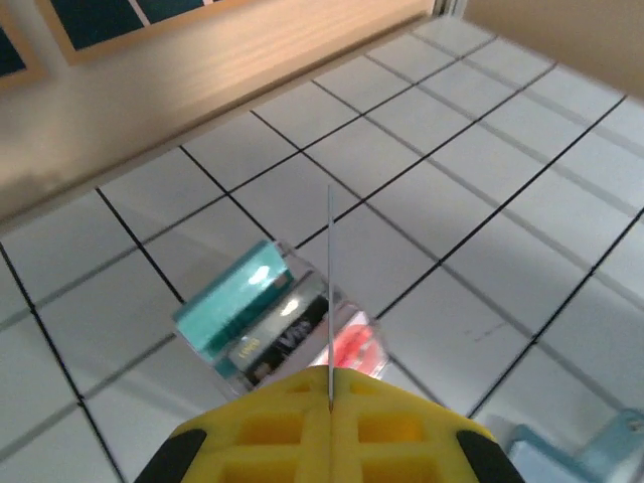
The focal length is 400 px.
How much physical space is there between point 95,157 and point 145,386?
0.880 ft

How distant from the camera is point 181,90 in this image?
45.6 centimetres

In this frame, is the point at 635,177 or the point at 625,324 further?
the point at 635,177

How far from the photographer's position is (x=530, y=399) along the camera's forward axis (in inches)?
11.76

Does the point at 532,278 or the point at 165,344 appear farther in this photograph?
the point at 532,278

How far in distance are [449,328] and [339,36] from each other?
44.9 cm

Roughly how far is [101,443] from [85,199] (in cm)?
24.3

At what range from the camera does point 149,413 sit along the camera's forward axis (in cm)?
29.0

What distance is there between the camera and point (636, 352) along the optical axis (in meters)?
0.321

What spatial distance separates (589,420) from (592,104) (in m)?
0.412

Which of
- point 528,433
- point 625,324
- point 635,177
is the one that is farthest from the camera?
point 635,177

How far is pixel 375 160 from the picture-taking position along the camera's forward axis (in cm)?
44.6

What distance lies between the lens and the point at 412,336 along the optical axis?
327mm

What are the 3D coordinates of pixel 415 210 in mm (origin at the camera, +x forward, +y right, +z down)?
(405, 96, -34)

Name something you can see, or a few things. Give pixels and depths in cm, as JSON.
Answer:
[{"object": "dark card", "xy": [270, 343], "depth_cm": 27.0}]

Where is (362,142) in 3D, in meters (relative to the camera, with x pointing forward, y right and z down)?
(0.462, 0.050, -0.118)

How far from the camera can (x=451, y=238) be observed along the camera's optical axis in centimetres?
38.5

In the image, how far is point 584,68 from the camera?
584mm
